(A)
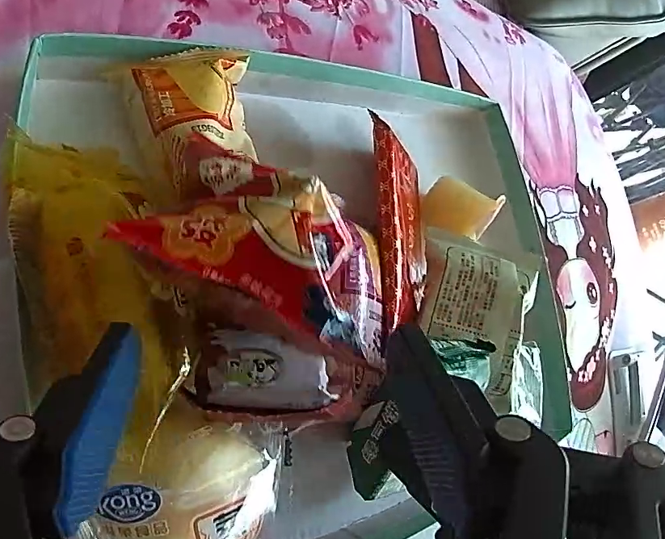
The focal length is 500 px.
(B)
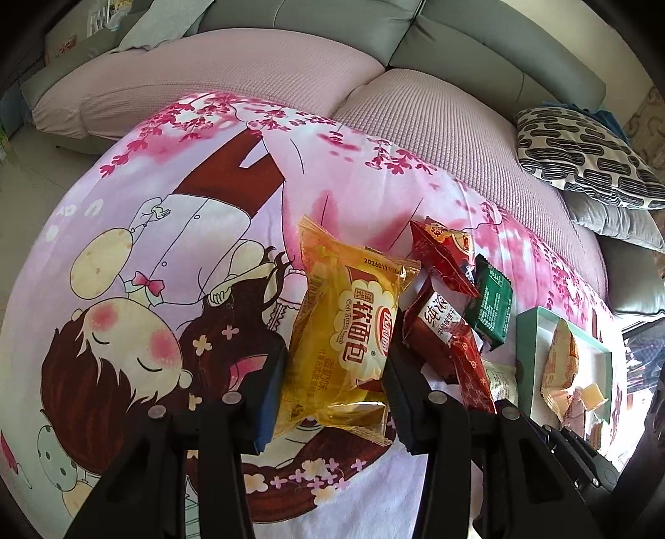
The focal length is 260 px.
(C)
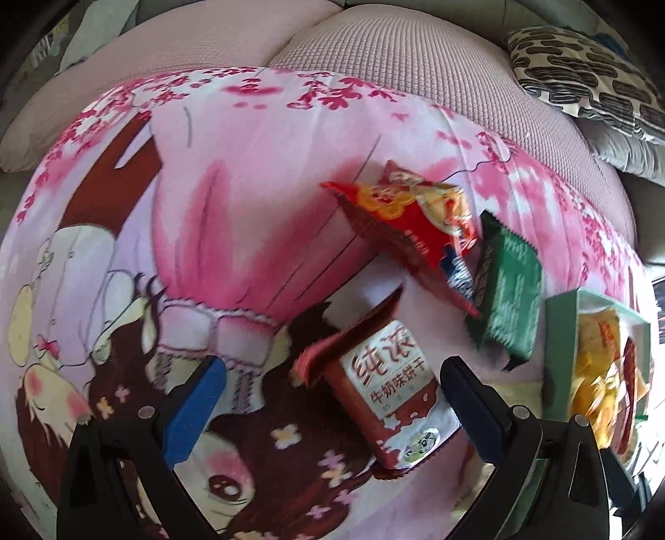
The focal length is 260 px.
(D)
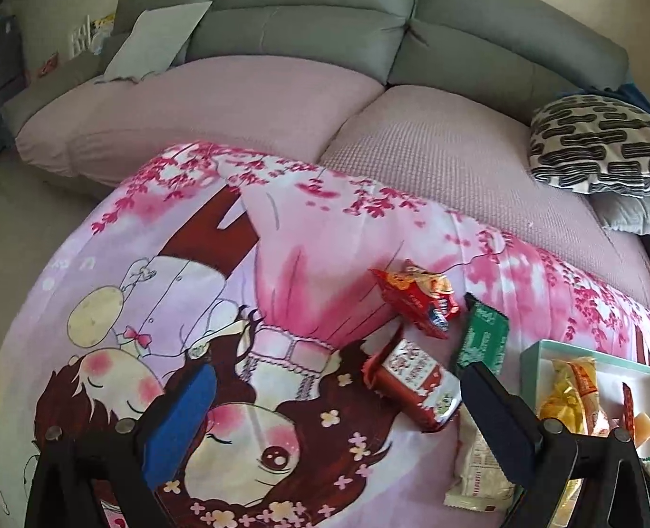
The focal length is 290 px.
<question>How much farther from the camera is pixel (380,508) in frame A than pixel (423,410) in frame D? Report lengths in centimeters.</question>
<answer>6.0 cm.</answer>
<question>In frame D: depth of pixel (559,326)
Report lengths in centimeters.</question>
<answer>23.6 cm.</answer>
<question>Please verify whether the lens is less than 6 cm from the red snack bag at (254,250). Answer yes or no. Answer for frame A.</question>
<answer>No.</answer>
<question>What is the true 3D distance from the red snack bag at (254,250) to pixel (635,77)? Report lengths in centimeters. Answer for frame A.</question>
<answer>109.8 cm.</answer>
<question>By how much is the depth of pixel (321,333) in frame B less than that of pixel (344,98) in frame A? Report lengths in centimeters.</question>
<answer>16.6 cm.</answer>
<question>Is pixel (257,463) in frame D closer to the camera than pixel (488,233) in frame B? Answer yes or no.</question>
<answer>Yes.</answer>
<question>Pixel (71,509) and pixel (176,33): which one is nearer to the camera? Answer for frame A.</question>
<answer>Pixel (71,509).</answer>
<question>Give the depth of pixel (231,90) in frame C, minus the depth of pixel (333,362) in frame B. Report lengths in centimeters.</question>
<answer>5.8 cm.</answer>
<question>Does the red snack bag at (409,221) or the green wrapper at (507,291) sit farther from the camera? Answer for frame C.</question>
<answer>The green wrapper.</answer>
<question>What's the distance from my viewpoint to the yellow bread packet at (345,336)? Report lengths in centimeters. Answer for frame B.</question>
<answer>9.5 cm.</answer>
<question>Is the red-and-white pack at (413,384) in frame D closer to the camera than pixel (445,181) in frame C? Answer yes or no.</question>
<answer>No.</answer>
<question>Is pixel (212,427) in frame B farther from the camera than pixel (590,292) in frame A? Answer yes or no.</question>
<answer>No.</answer>
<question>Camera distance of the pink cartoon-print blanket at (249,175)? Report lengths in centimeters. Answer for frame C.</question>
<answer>12.8 cm.</answer>
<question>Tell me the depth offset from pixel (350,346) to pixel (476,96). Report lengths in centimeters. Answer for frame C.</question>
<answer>9.7 cm.</answer>
